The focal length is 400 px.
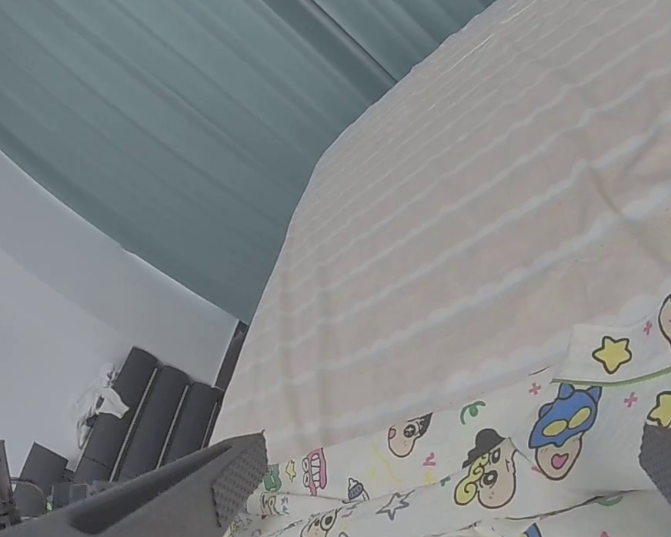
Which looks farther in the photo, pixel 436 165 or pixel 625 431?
pixel 436 165

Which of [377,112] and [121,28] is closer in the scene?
[377,112]

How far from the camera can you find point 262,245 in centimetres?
207.2

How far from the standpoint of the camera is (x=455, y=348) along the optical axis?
317mm

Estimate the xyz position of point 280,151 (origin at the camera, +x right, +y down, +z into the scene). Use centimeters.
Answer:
(-24.5, -48.7, 168.4)

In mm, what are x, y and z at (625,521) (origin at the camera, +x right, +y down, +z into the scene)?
(112, 110, 121)

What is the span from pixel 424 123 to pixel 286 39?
90.0 cm

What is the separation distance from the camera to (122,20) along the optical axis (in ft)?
4.559

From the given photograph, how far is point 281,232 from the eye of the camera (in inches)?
78.53

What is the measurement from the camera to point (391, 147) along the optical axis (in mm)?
804

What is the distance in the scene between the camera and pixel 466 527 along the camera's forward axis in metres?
0.193

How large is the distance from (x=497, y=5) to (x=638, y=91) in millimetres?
792

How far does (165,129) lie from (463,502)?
6.123ft

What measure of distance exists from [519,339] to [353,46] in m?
1.348

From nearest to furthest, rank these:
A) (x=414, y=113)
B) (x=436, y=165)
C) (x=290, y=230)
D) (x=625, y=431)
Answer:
(x=625, y=431)
(x=436, y=165)
(x=414, y=113)
(x=290, y=230)

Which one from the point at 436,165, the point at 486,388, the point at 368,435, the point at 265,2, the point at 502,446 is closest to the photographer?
the point at 502,446

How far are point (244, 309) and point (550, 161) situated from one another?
2.251 meters

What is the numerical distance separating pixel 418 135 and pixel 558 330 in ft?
1.831

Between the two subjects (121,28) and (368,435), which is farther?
(121,28)

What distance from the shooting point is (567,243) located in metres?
0.272

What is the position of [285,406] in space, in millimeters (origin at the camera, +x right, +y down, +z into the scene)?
(-70, 179, 520)

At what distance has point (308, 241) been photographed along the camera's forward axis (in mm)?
886

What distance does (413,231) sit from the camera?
499 millimetres
